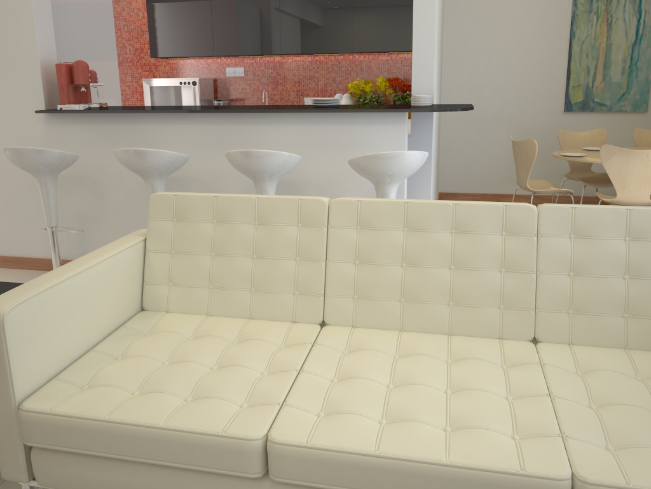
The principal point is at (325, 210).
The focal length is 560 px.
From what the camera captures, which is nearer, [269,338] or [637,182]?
[269,338]

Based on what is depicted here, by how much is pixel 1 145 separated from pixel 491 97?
15.8 feet

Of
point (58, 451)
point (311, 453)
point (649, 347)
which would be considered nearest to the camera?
point (311, 453)

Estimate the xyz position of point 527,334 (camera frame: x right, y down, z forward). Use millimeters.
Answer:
(730, 446, 2037)

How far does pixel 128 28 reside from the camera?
7.03 m

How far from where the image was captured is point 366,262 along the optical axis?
2182mm

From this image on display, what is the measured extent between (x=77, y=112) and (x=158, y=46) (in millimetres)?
3073

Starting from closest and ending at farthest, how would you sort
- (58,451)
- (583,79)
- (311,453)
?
(311,453) < (58,451) < (583,79)

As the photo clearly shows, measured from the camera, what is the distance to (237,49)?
643 cm

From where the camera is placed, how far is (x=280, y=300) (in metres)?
2.24

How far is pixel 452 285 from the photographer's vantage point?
2103mm

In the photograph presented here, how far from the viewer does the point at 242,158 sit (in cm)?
317

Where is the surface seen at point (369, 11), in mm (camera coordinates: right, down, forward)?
(466, -2131, 6023)

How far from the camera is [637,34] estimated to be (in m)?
5.81

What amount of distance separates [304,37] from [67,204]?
128 inches

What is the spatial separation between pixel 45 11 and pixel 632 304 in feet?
13.3

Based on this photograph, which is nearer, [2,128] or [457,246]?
[457,246]

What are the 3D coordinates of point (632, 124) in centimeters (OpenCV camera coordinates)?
(328, -93, 603)

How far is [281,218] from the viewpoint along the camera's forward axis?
2263 millimetres

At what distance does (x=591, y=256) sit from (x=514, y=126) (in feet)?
15.0

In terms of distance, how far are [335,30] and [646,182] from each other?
3483mm

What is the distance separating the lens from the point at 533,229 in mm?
2054
